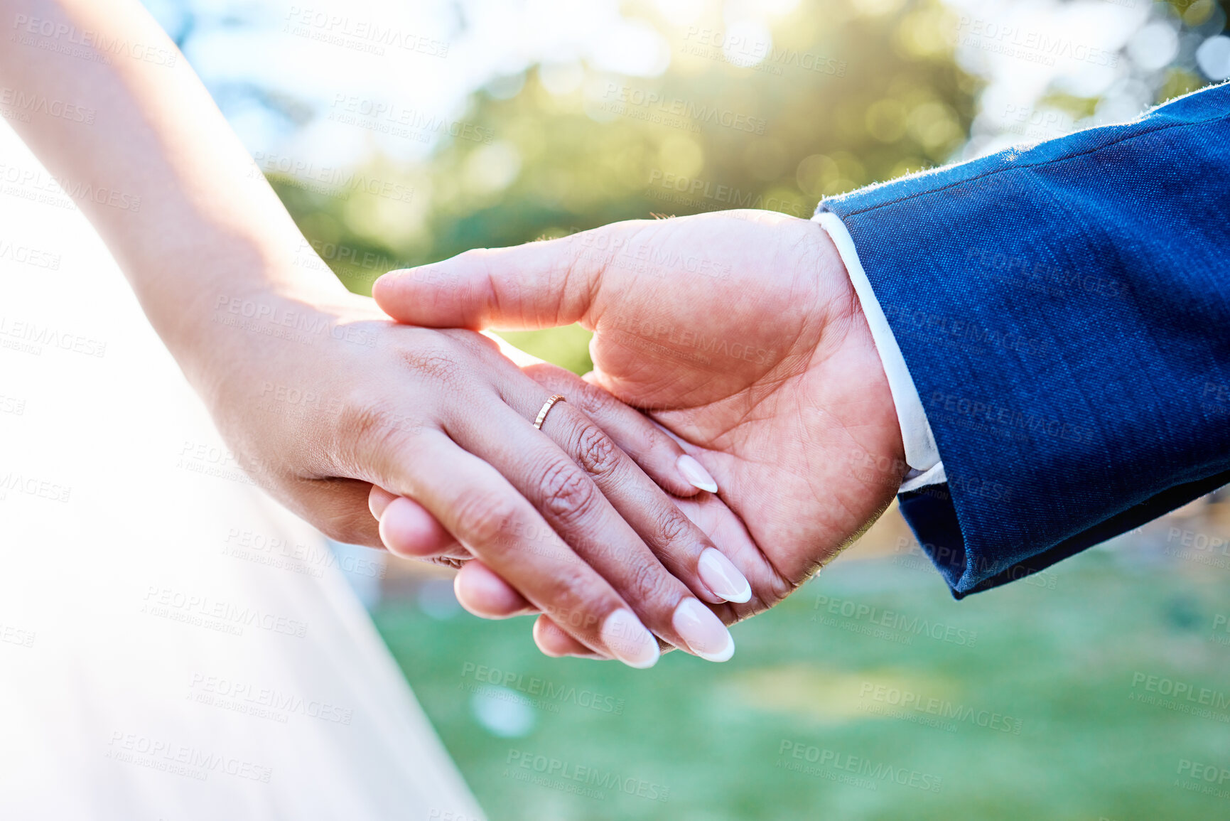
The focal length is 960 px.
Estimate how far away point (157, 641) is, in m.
0.285
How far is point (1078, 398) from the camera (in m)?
0.247
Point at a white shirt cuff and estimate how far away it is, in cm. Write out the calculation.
Location: (893, 367)
Opposite edges: (829, 212), (932, 483)
Size in pixels = √((932 - 829)² + (483 - 212)²) = 290 px
True size ≈ 8.3 cm
Distance = focal length · true size / size in pixels = 960 · 8.3 / 290 = 27.5 cm
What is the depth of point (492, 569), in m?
0.265
